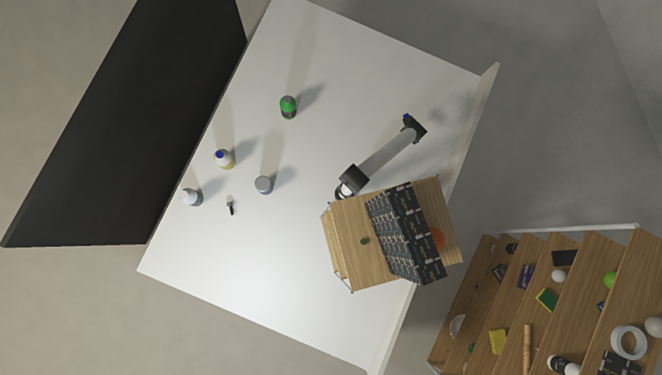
**Question:** Is the bottle seen at 224,159 out past 90 cm from the camera?
**Answer:** yes

**Question:** How far back from the lens is the box seen at 404,235 (centimetres)?
**Answer:** 74

**Question:** At what distance from the camera does point 411,340 appear (centimetres)?
**Answer:** 229

**Question:** From the camera, how far is point 409,210 (centimetres)?
**Answer:** 74

**Question:** What's the depth of point 403,232 in this frame (centimetres)?
**Answer:** 74

**Question:** For this image, determine the depth of point 293,44. Answer in centimetres.
**Answer:** 173

**Question:** Please give distance of the box seen at 404,235 from the bottle seen at 224,159. Answer in centimetres.
**Answer:** 98

